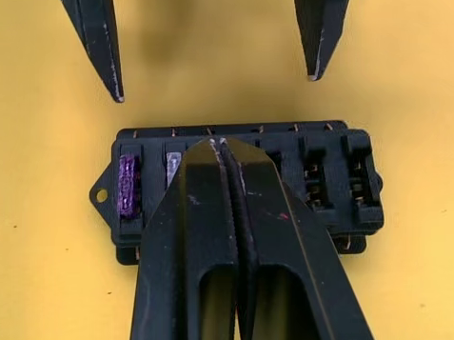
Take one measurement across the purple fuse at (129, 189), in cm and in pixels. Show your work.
Real size ≈ 2.0 cm
Opposite edges: (129, 154), (129, 218)
Size in pixels = 218 - 154 = 64 px
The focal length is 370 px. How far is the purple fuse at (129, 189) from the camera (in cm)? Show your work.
Depth = focal length · real size / size in pixels = 370 · 2.0 / 64 = 11.6 cm
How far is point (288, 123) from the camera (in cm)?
14.8
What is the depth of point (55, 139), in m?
0.154
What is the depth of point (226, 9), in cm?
17.5
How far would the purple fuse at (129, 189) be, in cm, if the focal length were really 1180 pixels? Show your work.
Depth = focal length · real size / size in pixels = 1180 · 2.0 / 64 = 36.9 cm
